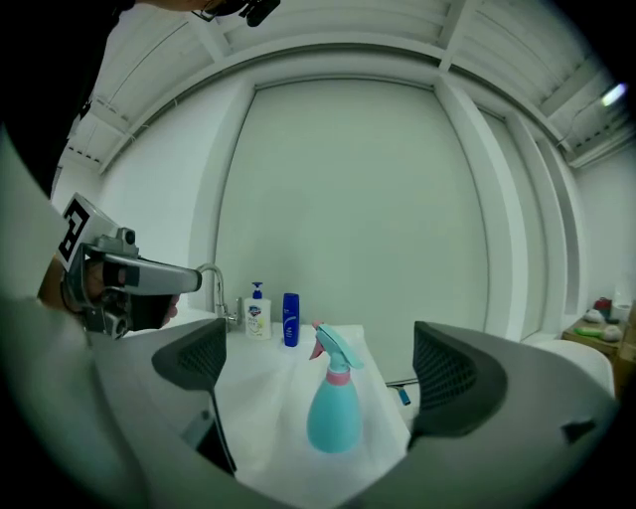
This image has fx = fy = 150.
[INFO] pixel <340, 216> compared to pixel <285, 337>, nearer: pixel <285, 337>
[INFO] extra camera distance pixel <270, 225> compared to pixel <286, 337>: 25.4 cm
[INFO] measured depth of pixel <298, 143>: 75.4 cm
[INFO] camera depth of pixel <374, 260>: 64.6 cm
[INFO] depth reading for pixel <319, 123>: 76.0 cm
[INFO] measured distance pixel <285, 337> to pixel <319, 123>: 112.2 cm
